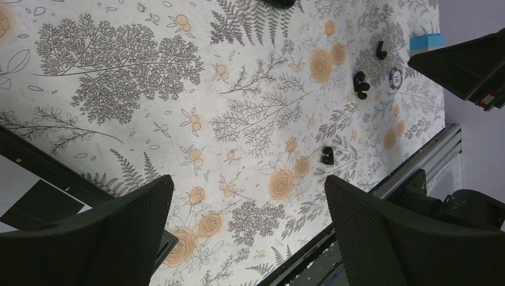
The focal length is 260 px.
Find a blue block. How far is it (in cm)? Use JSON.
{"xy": [426, 42], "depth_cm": 45.2}
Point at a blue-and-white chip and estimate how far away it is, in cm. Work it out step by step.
Position in the image: (395, 77)
Edges: (396, 67), (396, 90)
Span in the image = 90 − 67 = 23 px
Real span ≈ 4.0 cm
Distance = focal length × real span / span in the image = 260 × 4.0 / 23 = 45.2 cm
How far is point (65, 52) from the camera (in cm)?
19.9
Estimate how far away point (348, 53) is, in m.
0.382
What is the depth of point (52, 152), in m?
0.202
